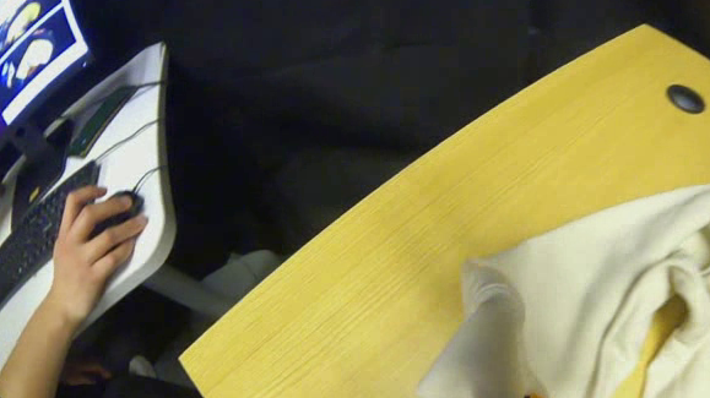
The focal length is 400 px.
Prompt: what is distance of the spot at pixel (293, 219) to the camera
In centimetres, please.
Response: around 114 cm

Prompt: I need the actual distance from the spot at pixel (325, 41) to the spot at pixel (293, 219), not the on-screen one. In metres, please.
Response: around 0.61 m

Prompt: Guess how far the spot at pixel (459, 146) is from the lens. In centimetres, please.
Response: around 35 cm

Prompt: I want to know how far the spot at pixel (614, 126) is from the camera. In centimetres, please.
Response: around 32 cm

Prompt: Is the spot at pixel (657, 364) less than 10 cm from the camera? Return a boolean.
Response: false

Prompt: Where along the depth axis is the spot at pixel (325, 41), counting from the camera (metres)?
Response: around 0.69 m

